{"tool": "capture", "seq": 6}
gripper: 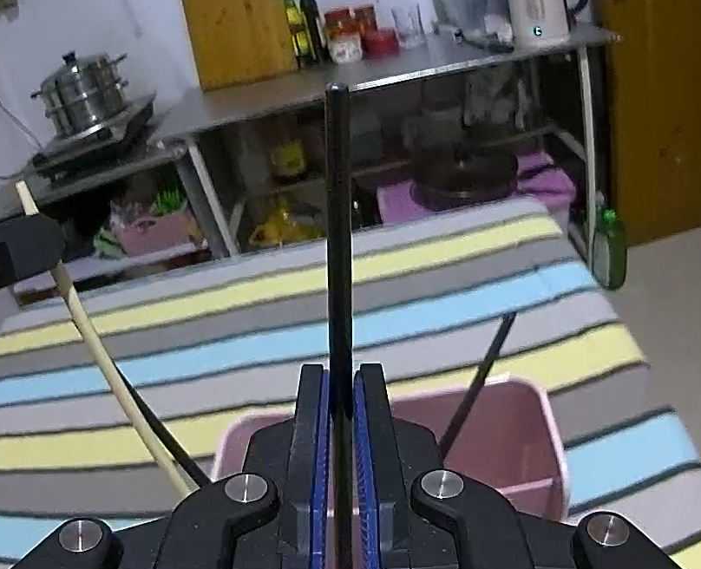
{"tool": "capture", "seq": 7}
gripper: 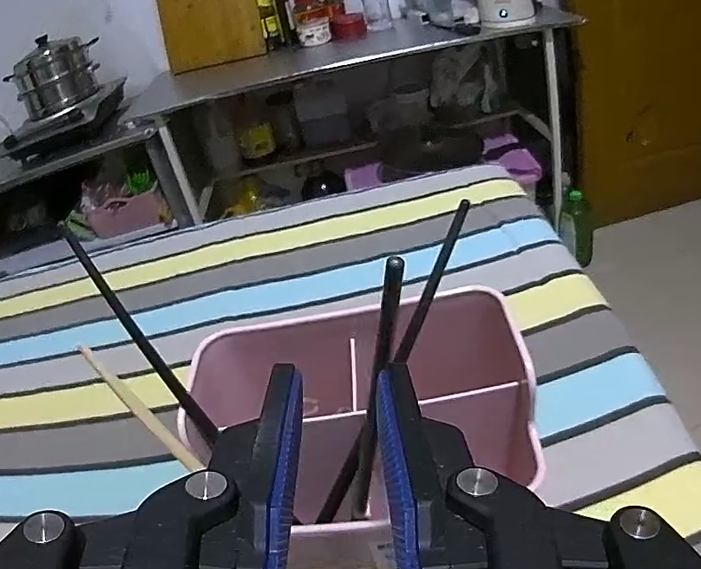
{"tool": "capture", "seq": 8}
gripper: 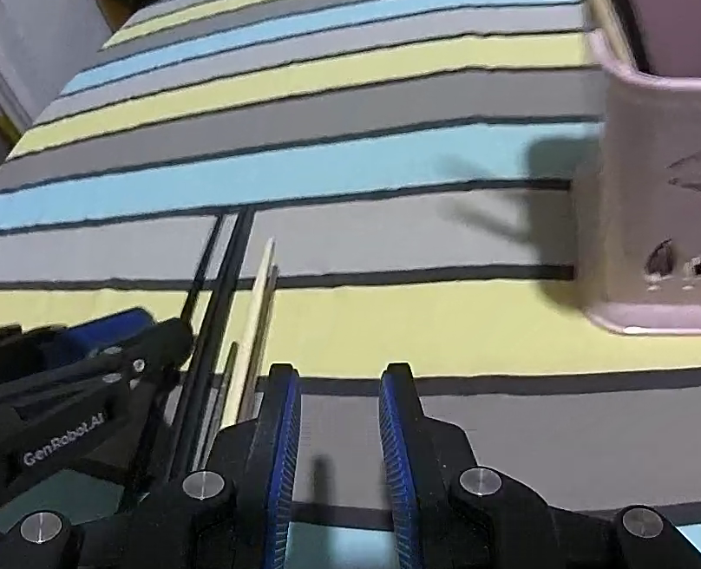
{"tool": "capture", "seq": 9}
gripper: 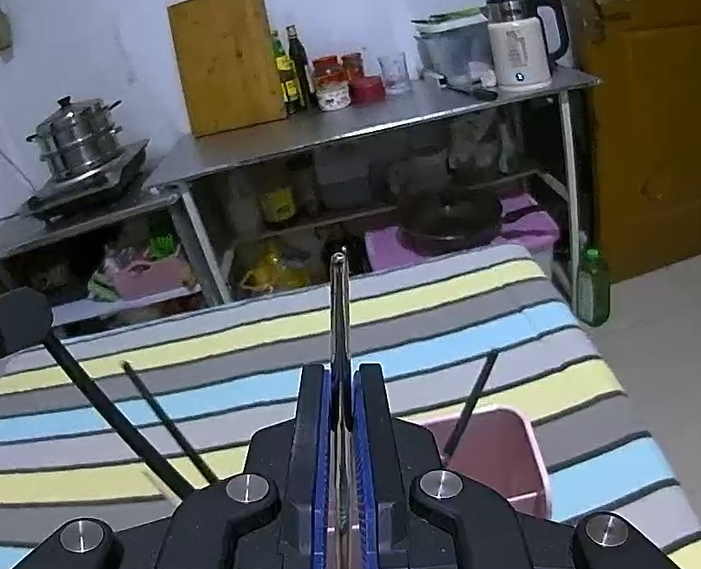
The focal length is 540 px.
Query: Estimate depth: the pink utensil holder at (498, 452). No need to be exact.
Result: That's 0.3 meters.
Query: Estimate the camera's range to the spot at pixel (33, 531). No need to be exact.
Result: The spot at pixel (33, 531) sits about 0.4 meters away.
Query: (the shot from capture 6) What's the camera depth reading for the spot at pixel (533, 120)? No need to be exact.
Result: Close to 1.6 meters.
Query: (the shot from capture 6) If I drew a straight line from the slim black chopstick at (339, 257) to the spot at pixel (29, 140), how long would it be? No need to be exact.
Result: roughly 1.9 meters
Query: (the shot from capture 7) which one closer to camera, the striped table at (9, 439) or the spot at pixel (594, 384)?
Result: the spot at pixel (594, 384)
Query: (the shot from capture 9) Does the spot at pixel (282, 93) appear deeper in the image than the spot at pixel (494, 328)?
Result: Yep
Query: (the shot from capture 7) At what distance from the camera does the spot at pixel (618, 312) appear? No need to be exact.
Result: The camera is 1.3 meters from the spot at pixel (618, 312).
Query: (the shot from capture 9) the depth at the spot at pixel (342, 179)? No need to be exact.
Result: Around 1.6 meters.
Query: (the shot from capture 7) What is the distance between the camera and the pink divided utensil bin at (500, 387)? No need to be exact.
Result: Somewhere near 0.2 meters.
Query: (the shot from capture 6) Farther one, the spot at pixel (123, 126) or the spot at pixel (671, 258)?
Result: the spot at pixel (671, 258)
